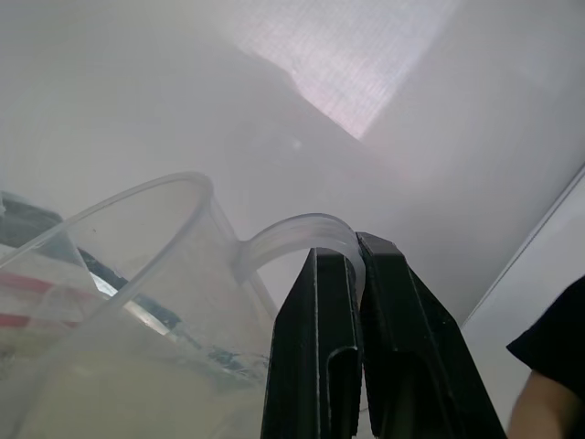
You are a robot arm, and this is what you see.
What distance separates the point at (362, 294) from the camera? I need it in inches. 3.0 in
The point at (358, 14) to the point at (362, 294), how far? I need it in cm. 55.7 cm
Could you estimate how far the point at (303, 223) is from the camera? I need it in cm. 9.6 cm
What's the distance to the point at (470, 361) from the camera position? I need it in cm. 6.1 cm
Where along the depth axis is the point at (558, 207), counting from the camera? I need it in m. 0.921 m
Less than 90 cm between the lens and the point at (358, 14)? yes
